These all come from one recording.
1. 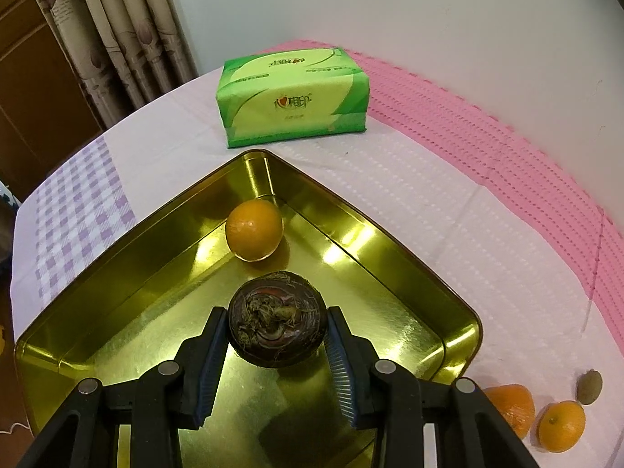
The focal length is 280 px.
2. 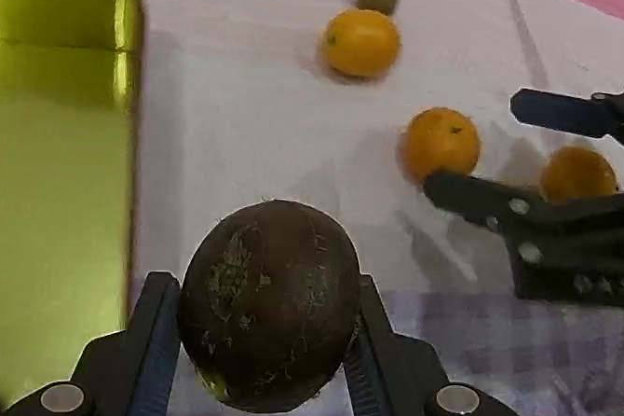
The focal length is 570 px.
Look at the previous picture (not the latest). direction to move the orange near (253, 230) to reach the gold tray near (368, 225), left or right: right
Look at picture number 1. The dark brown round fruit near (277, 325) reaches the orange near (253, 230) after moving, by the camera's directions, 1.3cm left, 3.8cm up and 6.1cm forward.
